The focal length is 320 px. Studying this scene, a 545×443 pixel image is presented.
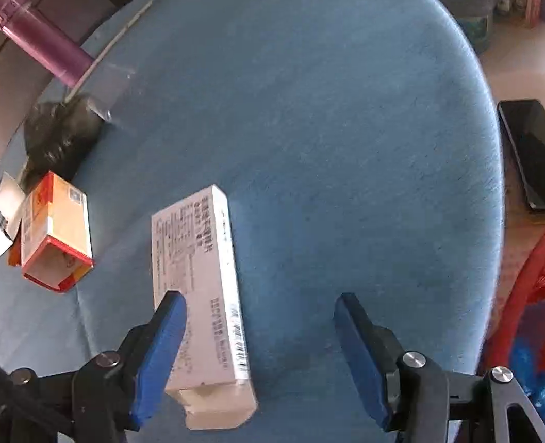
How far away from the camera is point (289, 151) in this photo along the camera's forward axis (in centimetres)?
17.7

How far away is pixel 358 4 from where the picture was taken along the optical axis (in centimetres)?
20.7

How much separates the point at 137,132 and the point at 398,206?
223mm

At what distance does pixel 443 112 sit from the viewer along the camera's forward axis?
14.6cm

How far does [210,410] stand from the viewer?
0.131 metres

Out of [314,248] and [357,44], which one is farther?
[357,44]

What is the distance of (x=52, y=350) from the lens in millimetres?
202

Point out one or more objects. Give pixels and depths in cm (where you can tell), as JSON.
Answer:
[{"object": "black phone", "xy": [536, 154]}, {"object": "long white carton", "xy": [203, 304], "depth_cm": 14.0}]

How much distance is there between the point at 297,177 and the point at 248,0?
24.5 cm

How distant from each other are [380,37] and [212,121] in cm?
13.4

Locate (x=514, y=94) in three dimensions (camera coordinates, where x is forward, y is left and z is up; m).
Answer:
(0.692, -0.735, 0.373)

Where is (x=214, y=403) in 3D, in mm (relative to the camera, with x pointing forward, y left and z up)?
(128, 26, -84)

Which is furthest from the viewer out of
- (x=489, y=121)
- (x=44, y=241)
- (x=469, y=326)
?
(x=44, y=241)

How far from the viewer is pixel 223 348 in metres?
0.124

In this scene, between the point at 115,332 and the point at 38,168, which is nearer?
the point at 115,332

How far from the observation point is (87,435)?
1.80 inches

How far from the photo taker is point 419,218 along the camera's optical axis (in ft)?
0.436
